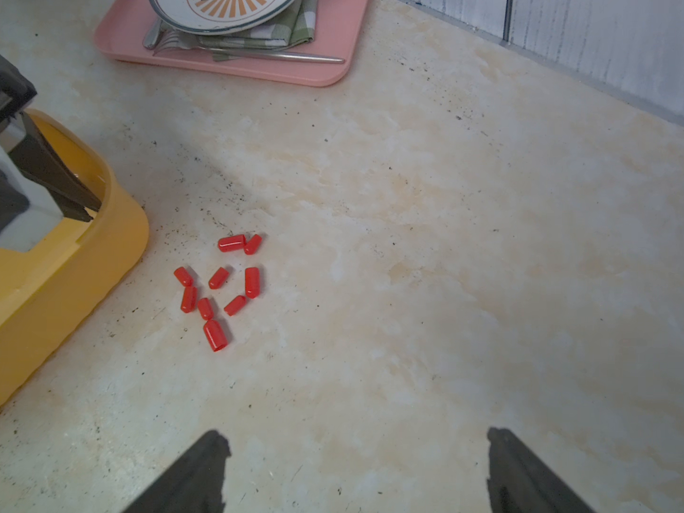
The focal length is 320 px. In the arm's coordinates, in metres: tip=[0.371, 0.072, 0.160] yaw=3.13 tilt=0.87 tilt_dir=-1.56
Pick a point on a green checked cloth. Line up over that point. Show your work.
Green checked cloth: pixel (287, 30)
Spot straight below the gripper: (366, 412)
Offset right in the picture ≈ -0.087 m
Offset up in the picture ≈ 0.356 m
Picture right, in the arm's axes = (cos(yaw), sin(yaw)) = (cos(3.13), sin(3.13)) = (-1.000, 0.012)
Picture up, in the arm's axes = (-sin(yaw), cos(yaw)) = (-0.012, -1.000)
Move = offset right * picture right + offset up * picture up = -0.087 * (-1.000, 0.012) + 0.356 * (-0.012, -1.000) = (0.083, -0.357) m
Target = tip + move = (0.371, 0.072) + (0.083, -0.357) = (0.454, -0.285) m
Distance to move = sqrt(0.083^2 + (-0.357)^2) = 0.367 m
Lined up before the move (within 0.02 m)? 0.367 >= 0.02, so no
